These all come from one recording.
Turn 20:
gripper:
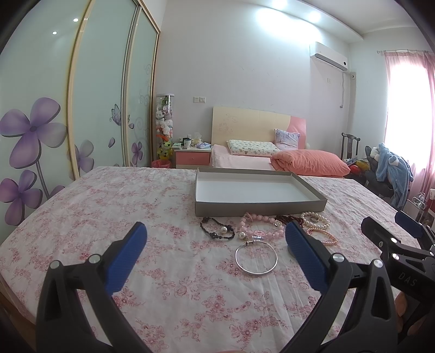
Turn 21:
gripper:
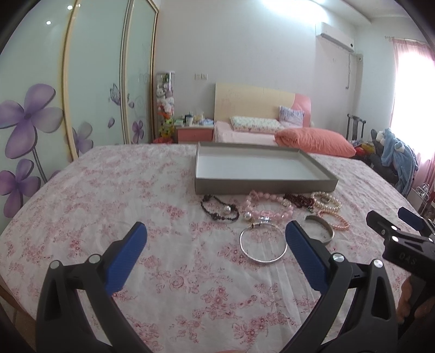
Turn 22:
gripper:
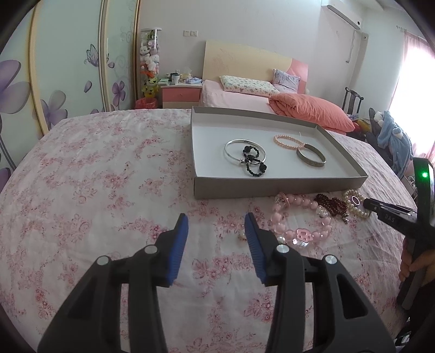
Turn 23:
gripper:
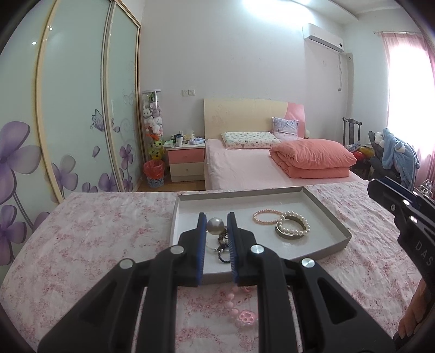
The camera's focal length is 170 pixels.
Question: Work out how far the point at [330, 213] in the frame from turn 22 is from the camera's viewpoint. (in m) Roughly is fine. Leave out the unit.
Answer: 0.2

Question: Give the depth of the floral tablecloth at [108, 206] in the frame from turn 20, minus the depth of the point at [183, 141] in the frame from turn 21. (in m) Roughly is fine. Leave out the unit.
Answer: -1.7

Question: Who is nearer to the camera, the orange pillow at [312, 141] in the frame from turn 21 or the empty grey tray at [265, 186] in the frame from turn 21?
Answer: empty grey tray

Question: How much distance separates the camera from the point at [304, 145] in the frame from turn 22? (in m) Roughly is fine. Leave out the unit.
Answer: 0.3

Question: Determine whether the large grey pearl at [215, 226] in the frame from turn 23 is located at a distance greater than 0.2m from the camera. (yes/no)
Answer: No.

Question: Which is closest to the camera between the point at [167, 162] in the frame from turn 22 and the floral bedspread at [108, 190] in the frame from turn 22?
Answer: floral bedspread at [108, 190] in the frame from turn 22

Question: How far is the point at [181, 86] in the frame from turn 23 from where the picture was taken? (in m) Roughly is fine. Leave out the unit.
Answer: 1.9

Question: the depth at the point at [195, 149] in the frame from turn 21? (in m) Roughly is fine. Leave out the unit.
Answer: 0.5

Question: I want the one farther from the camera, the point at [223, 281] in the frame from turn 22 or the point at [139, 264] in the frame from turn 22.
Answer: point at [223, 281] in the frame from turn 22

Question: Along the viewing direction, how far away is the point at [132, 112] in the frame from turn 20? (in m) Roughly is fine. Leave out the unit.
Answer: 1.5

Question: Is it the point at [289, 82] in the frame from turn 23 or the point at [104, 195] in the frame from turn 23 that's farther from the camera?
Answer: point at [289, 82] in the frame from turn 23

